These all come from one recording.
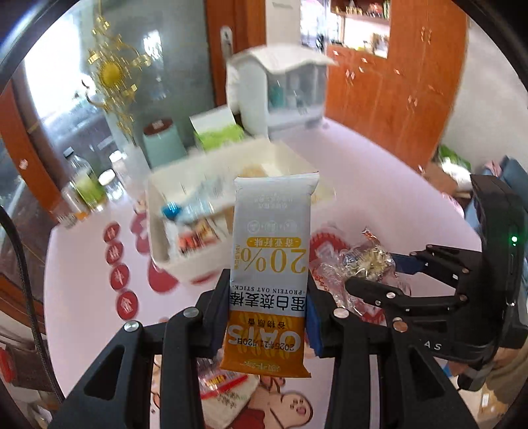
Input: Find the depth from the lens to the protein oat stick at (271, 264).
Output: ~10.3 cm
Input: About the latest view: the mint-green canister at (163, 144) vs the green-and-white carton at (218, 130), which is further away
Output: The green-and-white carton
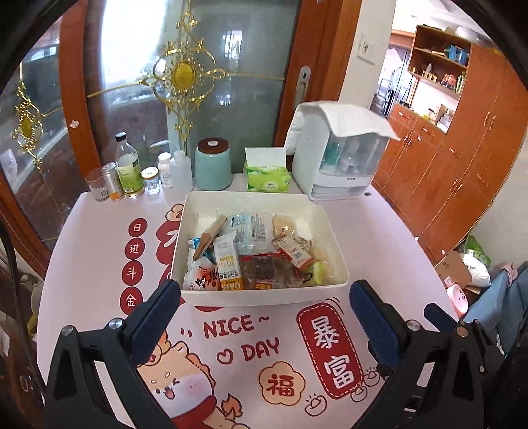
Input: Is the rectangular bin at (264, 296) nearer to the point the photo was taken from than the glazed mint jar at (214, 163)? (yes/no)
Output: Yes
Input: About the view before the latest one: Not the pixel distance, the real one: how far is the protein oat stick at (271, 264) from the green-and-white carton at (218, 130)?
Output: ~53.4 cm
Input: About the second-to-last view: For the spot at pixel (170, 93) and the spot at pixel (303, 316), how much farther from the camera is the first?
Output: ~37.6 cm
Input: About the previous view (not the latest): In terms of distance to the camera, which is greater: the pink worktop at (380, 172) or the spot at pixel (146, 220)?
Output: The pink worktop at (380, 172)
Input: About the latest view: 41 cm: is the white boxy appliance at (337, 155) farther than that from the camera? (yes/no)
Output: Yes
